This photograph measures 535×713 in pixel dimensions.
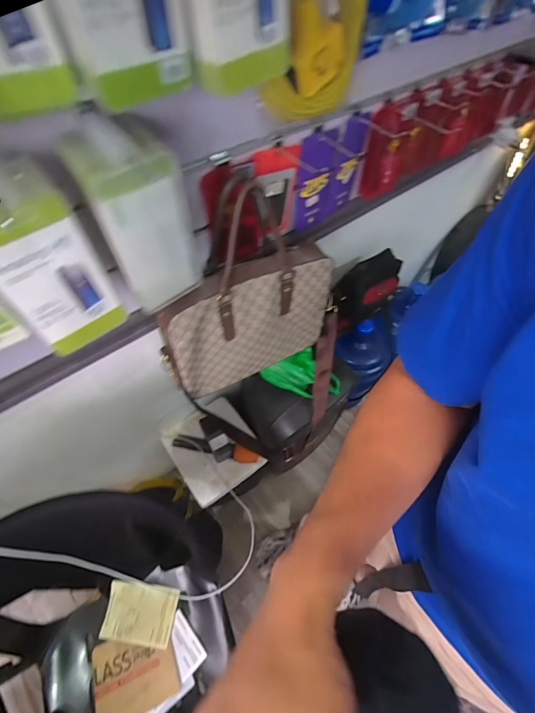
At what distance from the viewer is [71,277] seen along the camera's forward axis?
330 mm

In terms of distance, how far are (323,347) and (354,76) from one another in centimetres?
51.1

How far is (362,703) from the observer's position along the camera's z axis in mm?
204

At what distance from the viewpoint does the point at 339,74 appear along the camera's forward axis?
425 millimetres

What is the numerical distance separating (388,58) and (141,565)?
1054 millimetres

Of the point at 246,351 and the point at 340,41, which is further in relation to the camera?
the point at 246,351

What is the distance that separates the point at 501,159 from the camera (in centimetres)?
119.3

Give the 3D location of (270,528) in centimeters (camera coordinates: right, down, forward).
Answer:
(1.1, 59.9, 114.0)

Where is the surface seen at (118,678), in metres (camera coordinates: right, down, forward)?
(-0.302, 0.654, 0.666)

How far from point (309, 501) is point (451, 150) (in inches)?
46.06

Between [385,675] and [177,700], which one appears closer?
[385,675]

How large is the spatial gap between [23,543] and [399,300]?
114.6 centimetres

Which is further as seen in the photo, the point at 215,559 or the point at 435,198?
the point at 435,198

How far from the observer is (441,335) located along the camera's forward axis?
0.257 metres

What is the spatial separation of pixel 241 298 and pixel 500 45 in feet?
2.470

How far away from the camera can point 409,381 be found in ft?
1.001

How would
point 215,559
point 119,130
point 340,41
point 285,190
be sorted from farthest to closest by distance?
point 215,559 > point 285,190 > point 340,41 > point 119,130

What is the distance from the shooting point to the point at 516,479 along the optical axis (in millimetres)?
171

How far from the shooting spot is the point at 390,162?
0.655 m

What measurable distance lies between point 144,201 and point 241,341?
1.121ft

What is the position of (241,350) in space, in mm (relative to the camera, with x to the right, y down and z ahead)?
(-52, -12, 653)

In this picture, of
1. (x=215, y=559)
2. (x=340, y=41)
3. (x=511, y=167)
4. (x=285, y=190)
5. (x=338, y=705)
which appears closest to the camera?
(x=338, y=705)

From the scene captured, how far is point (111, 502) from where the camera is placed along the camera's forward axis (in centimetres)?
49.4
